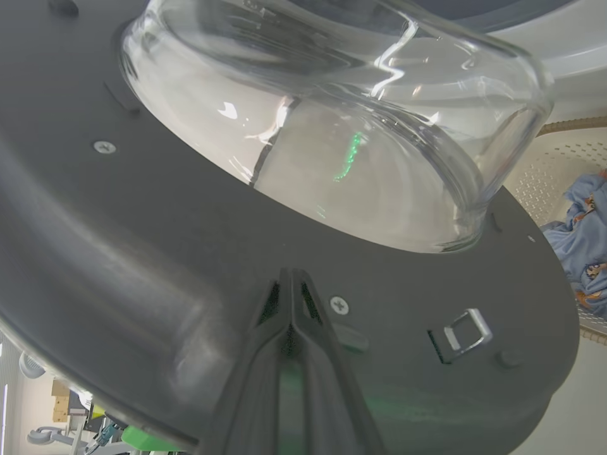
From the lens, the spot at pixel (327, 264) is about 14.1 centimetres away.
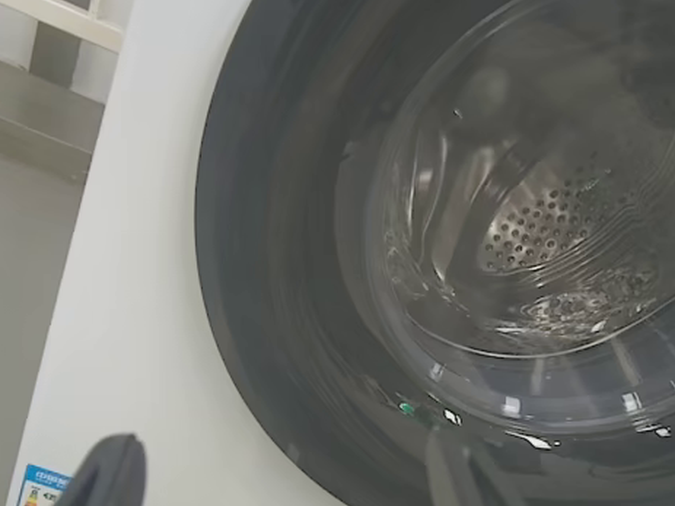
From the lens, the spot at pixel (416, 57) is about 39.2 centimetres away.
